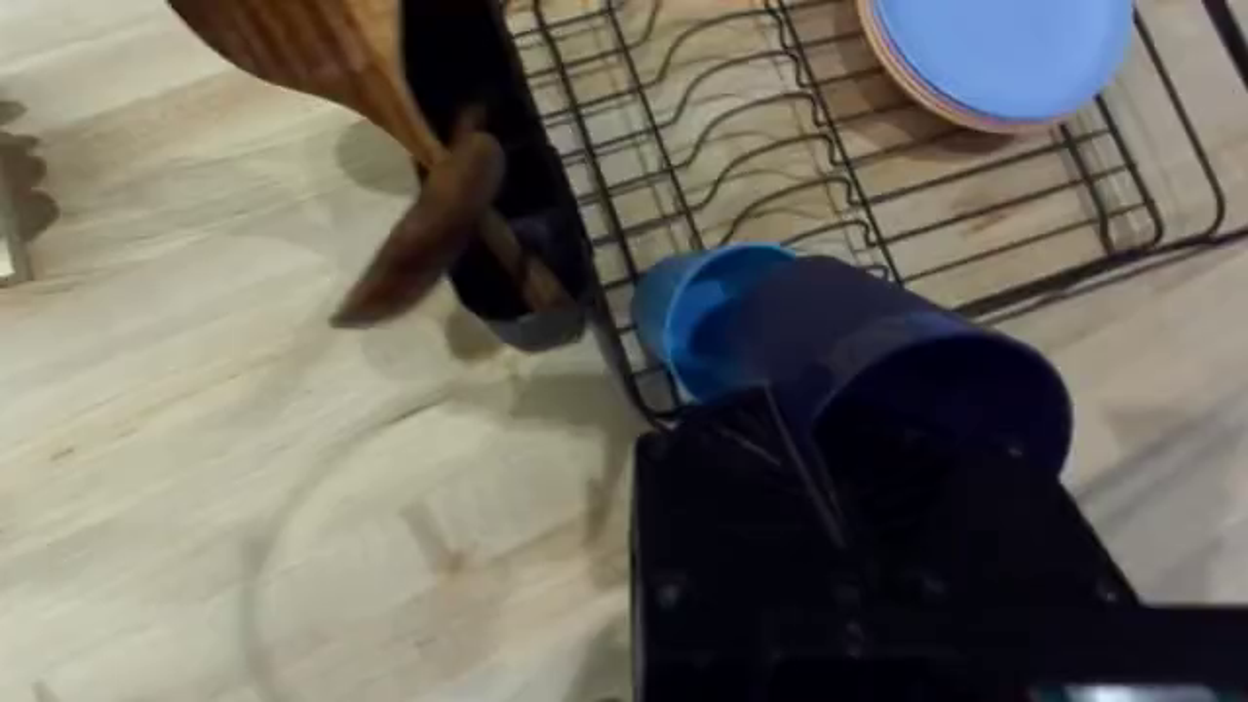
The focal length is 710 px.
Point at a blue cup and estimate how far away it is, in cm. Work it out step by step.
Location: (691, 291)
Endpoints: (677, 381), (725, 246)
Apparent span = √((725 − 677)² + (381 − 246)²) = 143 px
True span ≈ 6.1 cm
Depth = focal length × true span ÷ apparent span = 710 × 6.1 ÷ 143 = 30.3 cm
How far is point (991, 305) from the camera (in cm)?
44.5
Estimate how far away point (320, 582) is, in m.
0.369
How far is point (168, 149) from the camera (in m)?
0.401
